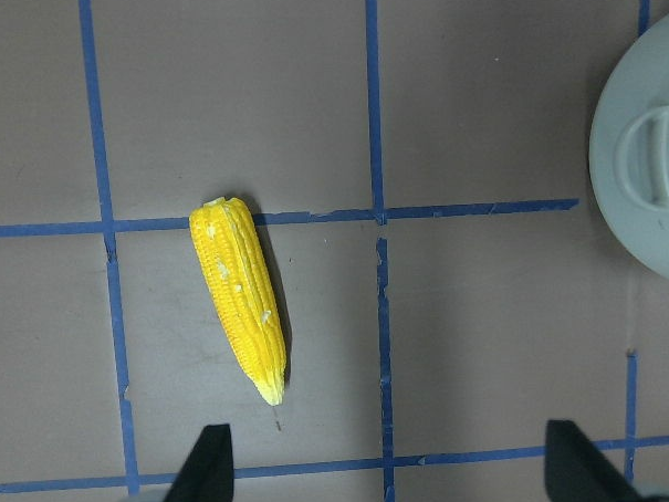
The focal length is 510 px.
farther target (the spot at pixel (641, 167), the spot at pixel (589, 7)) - the spot at pixel (589, 7)
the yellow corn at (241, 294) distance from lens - 41.8 centimetres
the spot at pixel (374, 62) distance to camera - 44.4 centimetres
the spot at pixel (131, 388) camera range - 47.4 centimetres
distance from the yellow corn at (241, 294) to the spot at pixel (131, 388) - 15.4 centimetres
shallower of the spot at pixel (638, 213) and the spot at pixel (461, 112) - the spot at pixel (638, 213)
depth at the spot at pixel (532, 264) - 47.2 centimetres
